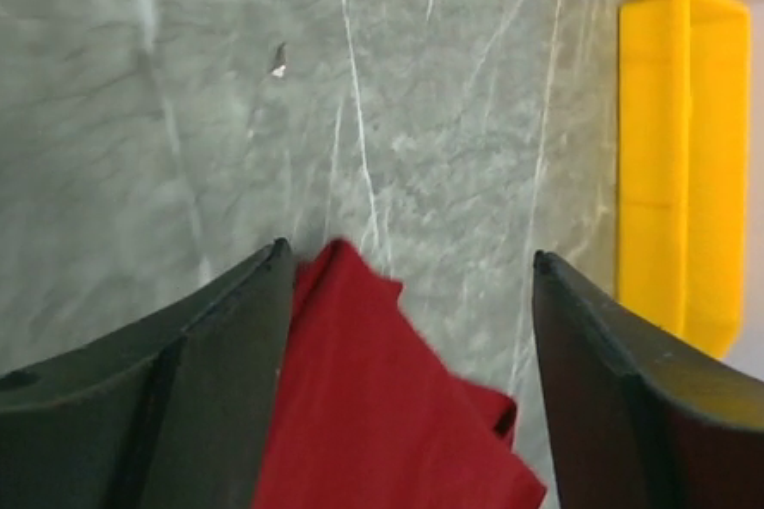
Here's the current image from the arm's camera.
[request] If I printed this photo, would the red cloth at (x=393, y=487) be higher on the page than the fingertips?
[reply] No.
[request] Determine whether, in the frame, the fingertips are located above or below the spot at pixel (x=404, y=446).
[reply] Above.
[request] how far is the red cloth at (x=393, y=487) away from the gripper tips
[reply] 8.3 inches.
